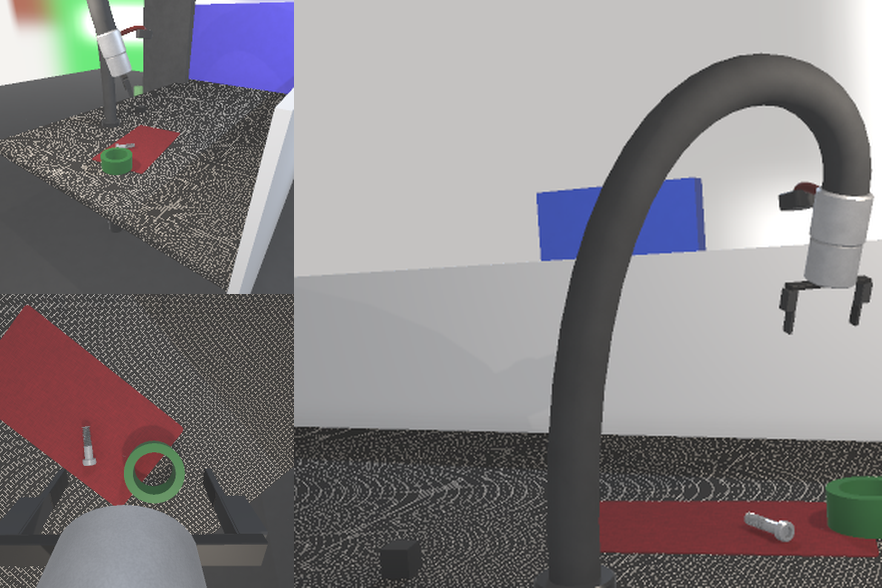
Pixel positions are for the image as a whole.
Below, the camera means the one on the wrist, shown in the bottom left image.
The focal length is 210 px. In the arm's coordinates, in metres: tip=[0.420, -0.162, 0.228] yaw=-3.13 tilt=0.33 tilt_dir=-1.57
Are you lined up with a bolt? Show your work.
Bolt: at (88, 448)
Spot straight below the gripper: (142, 442)
Gap right in the picture ≈ -0.103 m
Gap up in the picture ≈ -0.008 m
Picture right, in the arm's axes = (cos(yaw), sin(yaw)) = (cos(-3.13), sin(-3.13)) = (-1.000, -0.012)
Picture up, in the arm's axes = (-sin(yaw), cos(yaw)) = (0.012, -1.000)
Move = gap right × picture right + gap up × picture up = -0.103 × (-1.000, -0.012) + (-0.008) × (0.012, -1.000) = (0.103, 0.009) m
Target = tip + move = (0.420, -0.162) + (0.103, 0.009) = (0.523, -0.153) m
Distance to move = √(0.103² + 0.009²) = 0.103 m
Lined up (within 0.02 m)? 0.103 ≥ 0.02, so no
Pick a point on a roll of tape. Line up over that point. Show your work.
Roll of tape: at (154, 490)
Spot straight below the gripper: (142, 442)
Gap right in the picture ≈ 0.022 m
Gap up in the picture ≈ -0.088 m
Picture right, in the arm's axes = (cos(yaw), sin(yaw)) = (cos(-3.13), sin(-3.13)) = (-1.000, -0.012)
Picture up, in the arm's axes = (-sin(yaw), cos(yaw)) = (0.012, -1.000)
Move = gap right × picture right + gap up × picture up = 0.022 × (-1.000, -0.012) + (-0.088) × (0.012, -1.000) = (-0.023, 0.088) m
Target = tip + move = (0.420, -0.162) + (-0.023, 0.088) = (0.397, -0.074) m
Distance to move = √((-0.023)² + 0.088²) = 0.091 m
Already lined up (within 0.02 m)? 0.091 ≥ 0.02, so no
